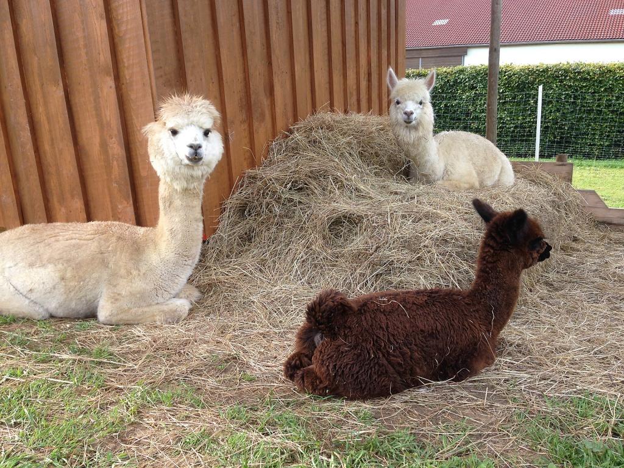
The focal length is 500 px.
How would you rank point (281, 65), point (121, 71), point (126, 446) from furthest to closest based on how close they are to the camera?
point (281, 65) > point (121, 71) > point (126, 446)

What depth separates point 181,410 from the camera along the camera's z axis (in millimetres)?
2576

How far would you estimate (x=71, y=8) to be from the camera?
427 centimetres

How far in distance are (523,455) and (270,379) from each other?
54.7 inches

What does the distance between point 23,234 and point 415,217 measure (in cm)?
329

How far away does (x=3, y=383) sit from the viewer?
2.85m

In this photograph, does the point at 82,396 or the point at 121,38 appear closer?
the point at 82,396

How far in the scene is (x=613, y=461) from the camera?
2.12 metres

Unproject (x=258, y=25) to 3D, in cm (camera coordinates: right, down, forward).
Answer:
(-56, -217, 518)

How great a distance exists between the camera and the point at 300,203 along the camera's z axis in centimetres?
484

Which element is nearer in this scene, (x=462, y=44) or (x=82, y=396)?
(x=82, y=396)

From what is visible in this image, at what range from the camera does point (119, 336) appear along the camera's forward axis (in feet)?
11.8

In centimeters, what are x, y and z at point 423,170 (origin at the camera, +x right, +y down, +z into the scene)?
(134, -76, 599)

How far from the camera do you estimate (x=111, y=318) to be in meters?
3.78

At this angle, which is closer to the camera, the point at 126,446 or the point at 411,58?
the point at 126,446

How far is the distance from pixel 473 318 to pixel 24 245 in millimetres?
3408

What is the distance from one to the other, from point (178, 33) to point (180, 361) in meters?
2.76

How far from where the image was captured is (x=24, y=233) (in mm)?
4031

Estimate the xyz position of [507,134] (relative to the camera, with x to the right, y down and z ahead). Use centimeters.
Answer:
(604, -306, 1533)

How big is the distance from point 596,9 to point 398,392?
33638mm

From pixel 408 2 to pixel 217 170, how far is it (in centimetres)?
3517

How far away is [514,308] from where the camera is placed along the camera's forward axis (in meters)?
3.06

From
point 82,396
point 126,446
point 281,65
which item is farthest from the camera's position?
point 281,65
